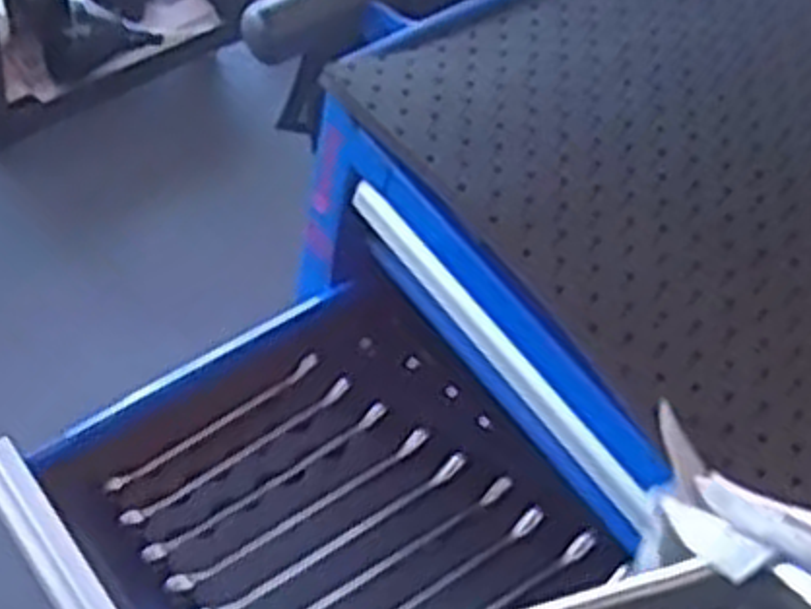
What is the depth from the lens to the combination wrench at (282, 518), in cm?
72.3
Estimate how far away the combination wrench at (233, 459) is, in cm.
74.1
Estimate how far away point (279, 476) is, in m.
0.73
